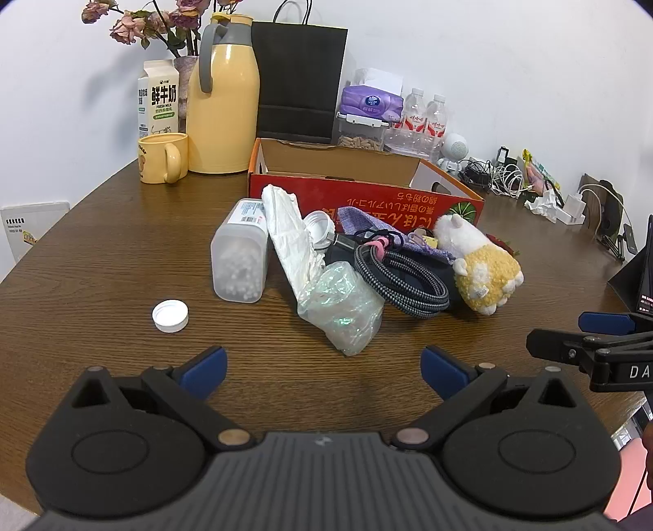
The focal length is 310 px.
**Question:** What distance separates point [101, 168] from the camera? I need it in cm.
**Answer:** 68.7 centimetres

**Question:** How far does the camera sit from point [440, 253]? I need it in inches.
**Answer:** 11.1 inches

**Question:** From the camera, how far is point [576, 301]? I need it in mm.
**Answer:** 347 millimetres

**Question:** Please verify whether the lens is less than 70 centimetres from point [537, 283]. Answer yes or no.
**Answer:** Yes

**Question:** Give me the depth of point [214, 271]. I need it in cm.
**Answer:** 23.9 centimetres

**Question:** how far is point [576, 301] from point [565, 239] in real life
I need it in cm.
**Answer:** 33.8 centimetres

